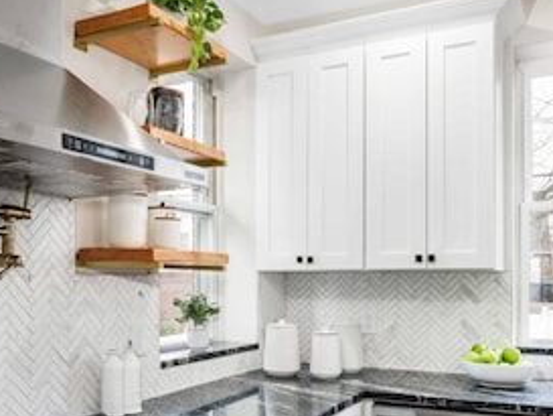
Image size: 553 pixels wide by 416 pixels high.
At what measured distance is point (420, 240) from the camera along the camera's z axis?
9.30ft

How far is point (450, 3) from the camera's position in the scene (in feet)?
9.25

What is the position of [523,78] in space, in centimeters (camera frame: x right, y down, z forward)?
(117, -60, 314)

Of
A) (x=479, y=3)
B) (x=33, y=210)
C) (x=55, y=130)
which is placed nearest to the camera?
(x=55, y=130)

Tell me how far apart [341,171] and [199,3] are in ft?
3.55

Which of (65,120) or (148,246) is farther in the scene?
(148,246)

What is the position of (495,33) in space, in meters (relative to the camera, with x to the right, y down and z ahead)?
(0.91, -0.71, 2.80)

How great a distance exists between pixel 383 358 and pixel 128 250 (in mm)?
1637

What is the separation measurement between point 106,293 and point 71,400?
0.38 meters

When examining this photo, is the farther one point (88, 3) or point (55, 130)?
point (88, 3)

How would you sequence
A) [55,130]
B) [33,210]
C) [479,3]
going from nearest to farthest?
[55,130] < [33,210] < [479,3]

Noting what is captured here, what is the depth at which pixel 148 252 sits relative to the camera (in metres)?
2.03

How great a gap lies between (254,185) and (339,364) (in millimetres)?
969

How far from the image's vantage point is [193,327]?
280cm

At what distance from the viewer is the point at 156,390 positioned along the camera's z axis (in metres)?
2.41

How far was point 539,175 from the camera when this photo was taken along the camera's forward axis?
121 inches

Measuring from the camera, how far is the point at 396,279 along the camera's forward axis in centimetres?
319

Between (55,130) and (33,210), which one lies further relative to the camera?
(33,210)

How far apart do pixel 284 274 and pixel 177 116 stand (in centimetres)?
133

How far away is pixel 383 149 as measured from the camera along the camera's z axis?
9.69 ft

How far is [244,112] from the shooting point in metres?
3.29

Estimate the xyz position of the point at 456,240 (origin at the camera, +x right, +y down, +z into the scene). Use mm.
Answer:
(772, 147, 2767)

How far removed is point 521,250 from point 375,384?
0.98 meters
